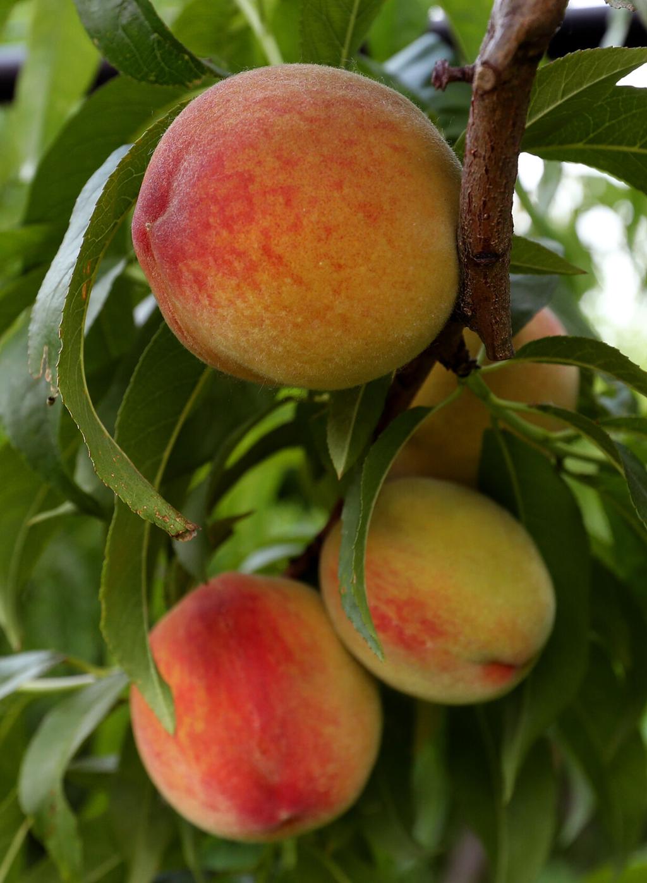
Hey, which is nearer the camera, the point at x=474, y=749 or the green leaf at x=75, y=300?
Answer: the green leaf at x=75, y=300
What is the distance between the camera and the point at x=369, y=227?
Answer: roughly 280 mm
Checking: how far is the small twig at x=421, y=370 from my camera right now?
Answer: roughly 354 mm
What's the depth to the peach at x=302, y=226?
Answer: roughly 277 mm
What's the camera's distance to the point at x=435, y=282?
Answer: roughly 286 mm
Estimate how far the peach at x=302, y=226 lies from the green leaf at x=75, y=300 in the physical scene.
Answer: roughly 50 mm
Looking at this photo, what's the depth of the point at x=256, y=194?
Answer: roughly 278 mm
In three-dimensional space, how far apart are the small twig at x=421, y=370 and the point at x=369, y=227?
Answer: roughly 80 mm
